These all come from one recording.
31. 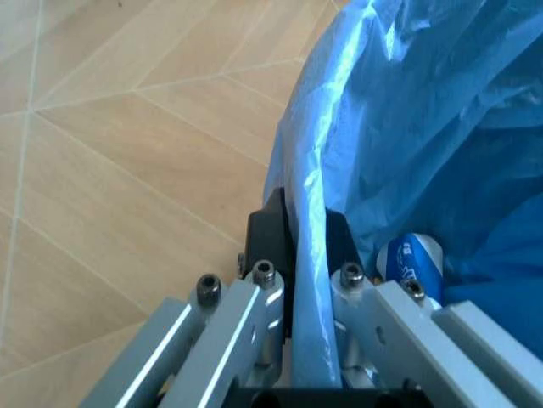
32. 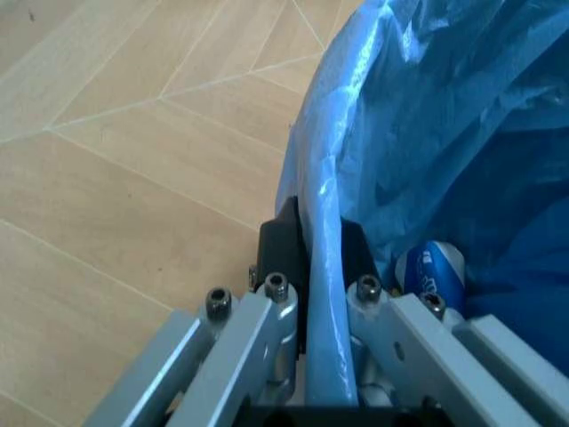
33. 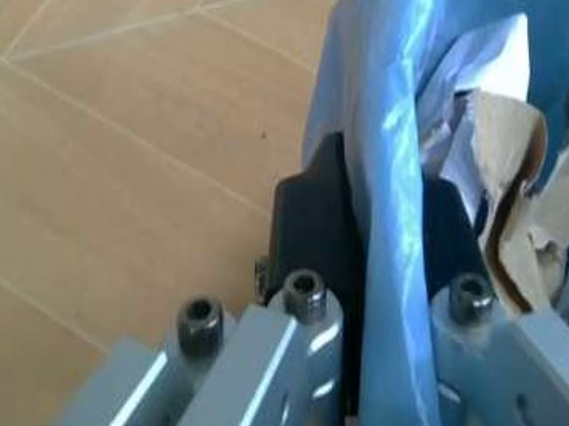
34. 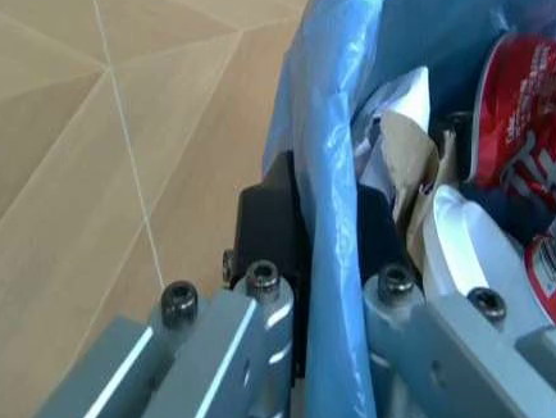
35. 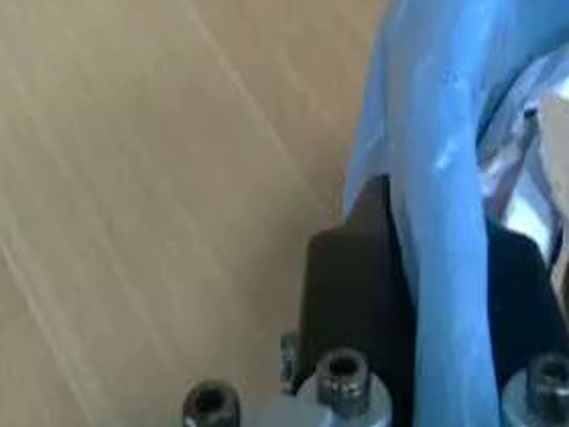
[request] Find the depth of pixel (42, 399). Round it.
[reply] 35 cm
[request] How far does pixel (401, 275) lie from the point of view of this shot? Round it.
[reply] 11 cm
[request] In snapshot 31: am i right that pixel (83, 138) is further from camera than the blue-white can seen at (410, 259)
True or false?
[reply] True
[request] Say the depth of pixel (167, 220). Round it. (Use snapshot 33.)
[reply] 48 cm
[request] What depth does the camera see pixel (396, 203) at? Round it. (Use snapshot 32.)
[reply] 23 cm
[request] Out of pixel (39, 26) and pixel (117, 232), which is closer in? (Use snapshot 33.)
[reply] Pixel (117, 232)
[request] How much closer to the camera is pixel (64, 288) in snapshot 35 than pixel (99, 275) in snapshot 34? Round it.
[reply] 10 cm
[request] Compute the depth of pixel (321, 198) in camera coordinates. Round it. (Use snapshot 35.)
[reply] 37 cm
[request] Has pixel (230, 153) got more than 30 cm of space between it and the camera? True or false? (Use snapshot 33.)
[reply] True
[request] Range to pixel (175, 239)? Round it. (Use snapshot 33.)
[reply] 47 cm
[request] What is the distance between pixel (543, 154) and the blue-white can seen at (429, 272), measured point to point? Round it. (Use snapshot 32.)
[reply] 9 cm
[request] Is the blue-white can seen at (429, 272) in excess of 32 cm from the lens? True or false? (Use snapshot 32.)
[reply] False
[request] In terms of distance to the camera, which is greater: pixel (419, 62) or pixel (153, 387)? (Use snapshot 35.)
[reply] Pixel (153, 387)
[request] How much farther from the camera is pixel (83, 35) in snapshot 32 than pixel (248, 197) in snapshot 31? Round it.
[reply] 12 cm
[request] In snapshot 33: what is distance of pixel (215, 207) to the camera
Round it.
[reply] 48 cm
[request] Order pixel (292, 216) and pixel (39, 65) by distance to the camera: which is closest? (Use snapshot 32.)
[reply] Pixel (292, 216)
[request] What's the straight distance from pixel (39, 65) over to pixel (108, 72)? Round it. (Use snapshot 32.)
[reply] 13 cm
